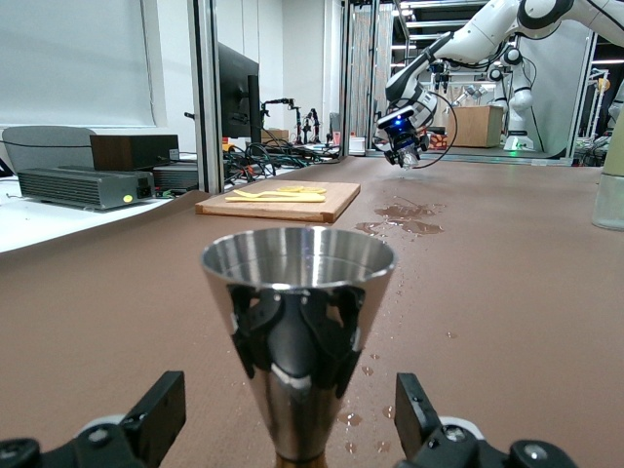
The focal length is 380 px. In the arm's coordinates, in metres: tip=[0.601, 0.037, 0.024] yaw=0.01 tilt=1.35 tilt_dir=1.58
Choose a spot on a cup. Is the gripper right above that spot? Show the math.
Cup: pixel (296, 322)
Spot straight below the gripper: (293, 451)
Gap right in the image ≈ 0.006 m
Gap up in the image ≈ -0.065 m, after correcting for the viewing angle (in raw pixels, the point is above the landing spot)
Image right, in the arm's axes = (cos(yaw), sin(yaw)) = (cos(0.01), sin(0.01)) = (1.000, 0.010)
Image up, in the arm's axes = (-sin(yaw), cos(yaw)) = (-0.010, 1.000)
Move = gap right * image right + gap up * image up = 0.006 * (1.000, 0.010) + (-0.065) * (-0.010, 1.000) = (0.007, -0.065) m
New position = tip + move = (0.601, 0.037) + (0.007, -0.065) = (0.608, -0.028) m
Distance to move = sqrt(0.007^2 + (-0.065)^2) = 0.065 m
Lined up (within 0.02 m)? 0.065 >= 0.02, so no
